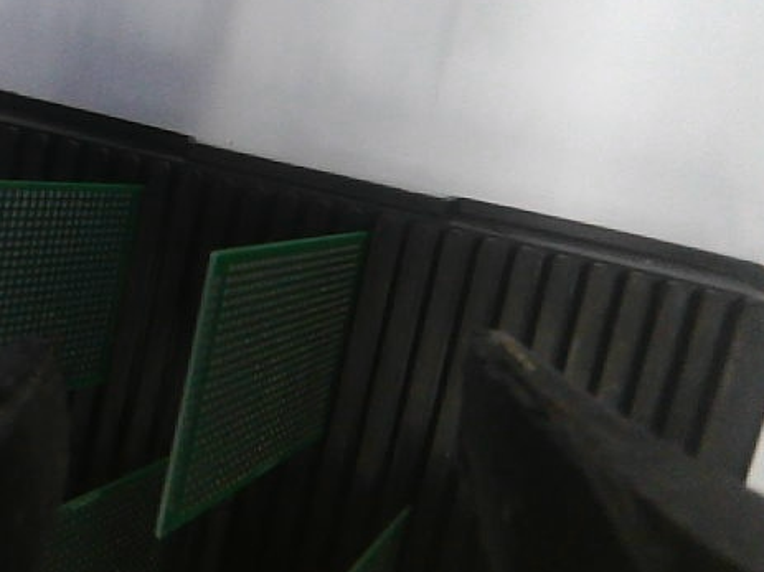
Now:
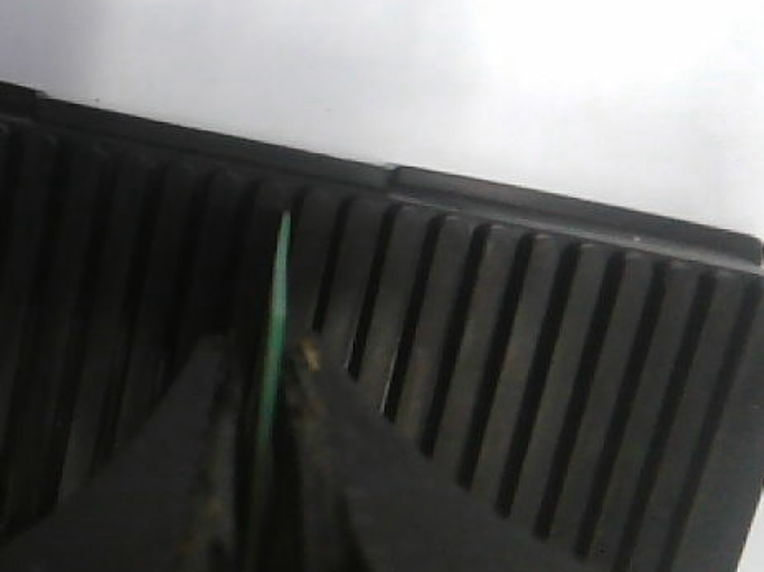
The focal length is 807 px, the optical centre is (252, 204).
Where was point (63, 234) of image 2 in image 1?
[204, 242]
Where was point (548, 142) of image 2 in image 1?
[588, 184]
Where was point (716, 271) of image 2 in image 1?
[706, 289]
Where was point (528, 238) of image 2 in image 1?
[551, 257]
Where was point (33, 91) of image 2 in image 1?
[186, 137]
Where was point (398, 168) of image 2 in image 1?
[457, 200]
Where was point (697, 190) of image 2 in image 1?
[718, 227]
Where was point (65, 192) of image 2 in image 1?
[206, 211]
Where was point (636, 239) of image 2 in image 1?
[647, 263]
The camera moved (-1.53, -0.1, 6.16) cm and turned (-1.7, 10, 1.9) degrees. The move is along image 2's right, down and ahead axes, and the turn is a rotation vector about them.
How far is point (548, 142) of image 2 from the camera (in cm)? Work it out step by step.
Match in image 1: (588, 184)
Lens distortion: small
Without the rotation = (588, 184) rotated by (1.7, -10, -1.9) degrees = (432, 153)
Parallax in x = 432 - 548 = -116 px
Pixels from centre = 432 - 252 = 180 px
Depth = (focal length × move right - pixels from centre × move ahead) / parallax = (807 × (-1.53) - 180 × 6.16) / (-116) = (-1234.71 - 1108.8) / (-116) = -2343.51 / (-116) = 20.2 cm
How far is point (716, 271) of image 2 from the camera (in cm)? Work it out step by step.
Match in image 1: (706, 289)
Lens distortion: small
Without the rotation = (706, 289) rotated by (1.7, -10, -1.9) degrees = (537, 248)
Parallax in x = 537 - 716 = -179 px
Pixels from centre = 537 - 252 = 285 px
Depth = (focal length × move right - pixels from centre × move ahead) / parallax = (807 × (-1.53) - 285 × 6.16) / (-179) = (-1234.71 - 1755.6) / (-179) = -2990.31 / (-179) = 16.7 cm
